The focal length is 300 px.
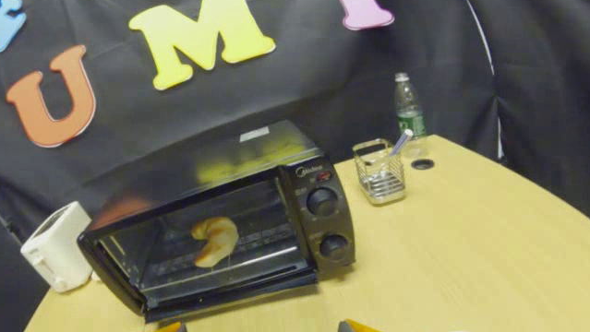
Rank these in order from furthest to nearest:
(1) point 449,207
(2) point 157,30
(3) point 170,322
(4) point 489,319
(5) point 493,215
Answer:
1. (2) point 157,30
2. (1) point 449,207
3. (5) point 493,215
4. (3) point 170,322
5. (4) point 489,319

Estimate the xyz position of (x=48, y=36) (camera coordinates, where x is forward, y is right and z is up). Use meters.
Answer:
(0.561, -0.697, 0.503)

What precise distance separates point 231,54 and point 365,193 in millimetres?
545

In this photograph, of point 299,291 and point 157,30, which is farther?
point 157,30

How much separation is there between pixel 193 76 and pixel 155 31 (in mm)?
202

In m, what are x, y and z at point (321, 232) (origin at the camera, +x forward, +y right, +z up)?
(0.372, 0.036, -0.097)

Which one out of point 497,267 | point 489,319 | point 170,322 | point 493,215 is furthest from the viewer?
point 493,215

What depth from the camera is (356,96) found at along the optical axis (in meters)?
0.833

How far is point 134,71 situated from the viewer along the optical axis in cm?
70.8

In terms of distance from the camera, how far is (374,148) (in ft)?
1.996

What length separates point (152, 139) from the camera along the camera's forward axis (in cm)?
76.6

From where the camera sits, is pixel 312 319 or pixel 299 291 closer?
pixel 312 319

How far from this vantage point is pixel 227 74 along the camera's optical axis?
0.768 meters

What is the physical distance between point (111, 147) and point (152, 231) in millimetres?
442

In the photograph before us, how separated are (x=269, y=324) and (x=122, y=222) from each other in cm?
24.9

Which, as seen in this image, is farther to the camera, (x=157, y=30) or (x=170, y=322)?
(x=157, y=30)

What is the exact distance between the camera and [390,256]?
415 mm

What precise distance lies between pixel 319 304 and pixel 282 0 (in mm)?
855

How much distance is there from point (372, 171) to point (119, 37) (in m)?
0.787

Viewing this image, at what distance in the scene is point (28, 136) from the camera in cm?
61.1

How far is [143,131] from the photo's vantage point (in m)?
0.754

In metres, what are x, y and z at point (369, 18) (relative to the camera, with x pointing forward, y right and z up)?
(0.763, 0.235, 0.511)

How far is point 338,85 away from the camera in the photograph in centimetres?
81.4
